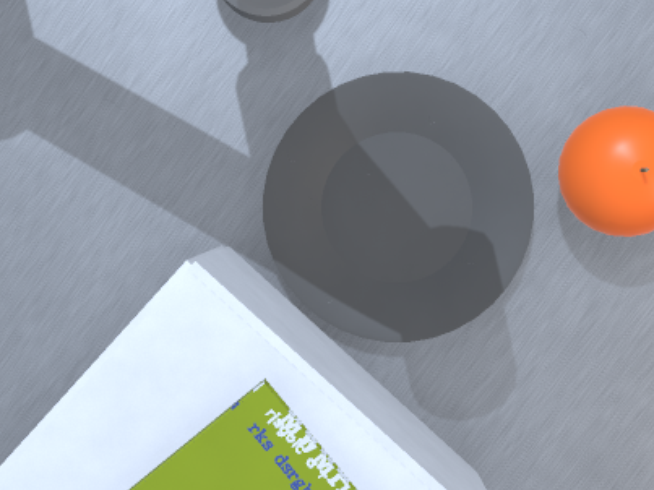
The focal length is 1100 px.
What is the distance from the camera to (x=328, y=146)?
28.75 inches

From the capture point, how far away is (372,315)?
0.731 m

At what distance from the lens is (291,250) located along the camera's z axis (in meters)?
0.728

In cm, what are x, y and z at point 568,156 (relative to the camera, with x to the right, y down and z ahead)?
(15.1, -5.5, 68.8)

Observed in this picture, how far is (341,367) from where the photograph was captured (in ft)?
2.151

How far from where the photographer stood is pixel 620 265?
74.2cm

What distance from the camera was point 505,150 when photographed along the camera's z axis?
0.724 meters

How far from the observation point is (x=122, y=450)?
1.847ft

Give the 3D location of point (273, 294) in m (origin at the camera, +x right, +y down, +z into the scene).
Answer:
(-0.034, 0.032, 0.703)

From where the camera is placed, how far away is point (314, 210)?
2.410 feet

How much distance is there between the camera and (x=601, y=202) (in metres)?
0.674
